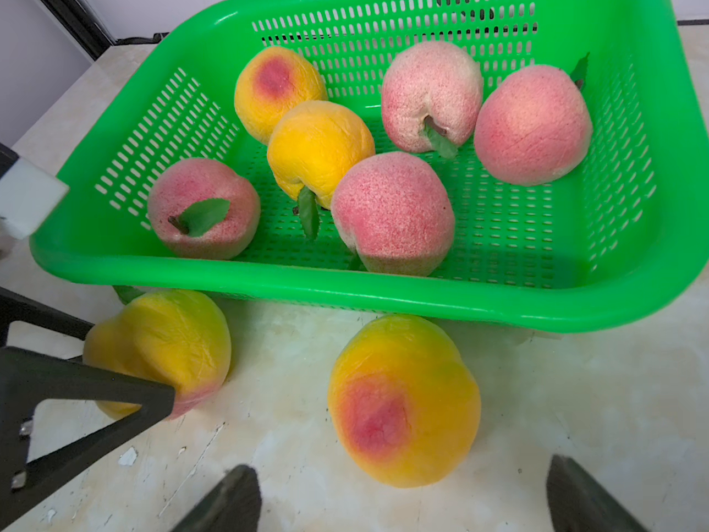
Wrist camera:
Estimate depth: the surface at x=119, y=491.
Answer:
I'd say 26.1 cm.
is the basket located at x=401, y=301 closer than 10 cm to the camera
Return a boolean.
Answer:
false
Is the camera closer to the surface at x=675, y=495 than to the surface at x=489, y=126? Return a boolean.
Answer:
true
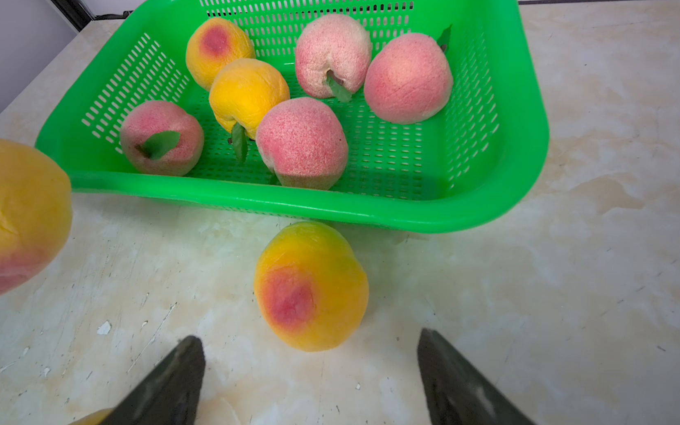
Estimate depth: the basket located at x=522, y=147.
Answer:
I'd say 15.6 cm.
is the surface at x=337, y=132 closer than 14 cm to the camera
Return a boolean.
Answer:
false
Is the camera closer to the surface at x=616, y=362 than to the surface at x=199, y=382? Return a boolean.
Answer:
false
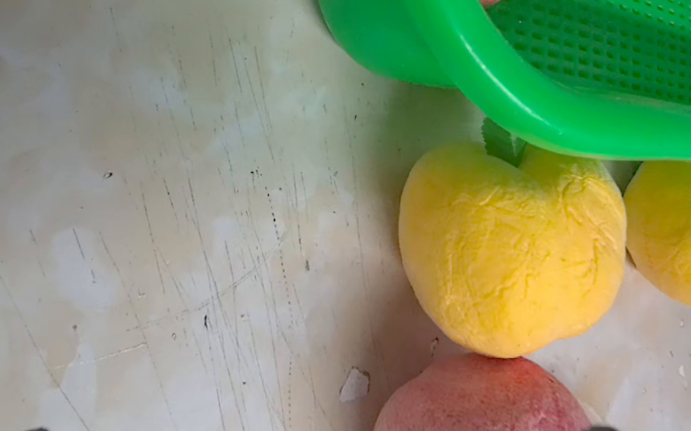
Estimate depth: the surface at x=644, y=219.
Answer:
I'd say 29.6 cm.
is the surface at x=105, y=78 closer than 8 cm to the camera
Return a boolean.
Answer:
false
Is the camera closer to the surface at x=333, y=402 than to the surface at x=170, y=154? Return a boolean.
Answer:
false
